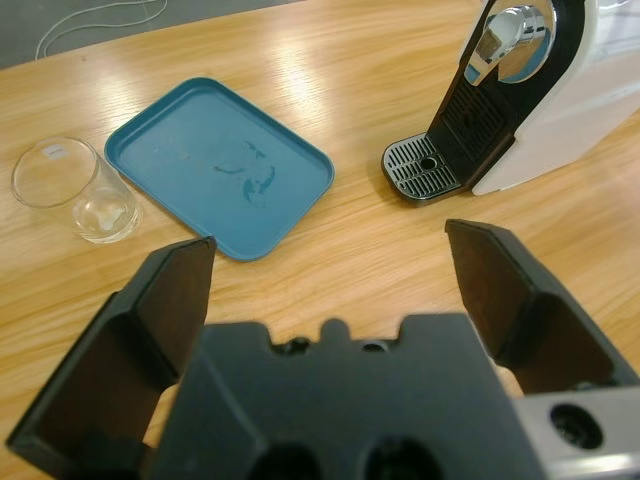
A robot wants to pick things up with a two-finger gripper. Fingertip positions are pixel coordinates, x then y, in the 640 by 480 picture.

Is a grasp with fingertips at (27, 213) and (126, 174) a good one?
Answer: Yes

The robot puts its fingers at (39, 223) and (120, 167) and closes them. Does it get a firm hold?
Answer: Yes

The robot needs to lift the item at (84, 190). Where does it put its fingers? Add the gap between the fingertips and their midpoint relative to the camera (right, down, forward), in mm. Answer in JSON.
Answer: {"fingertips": [[34, 223], [114, 156]], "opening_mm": 90, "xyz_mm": [-231, -65, 270]}

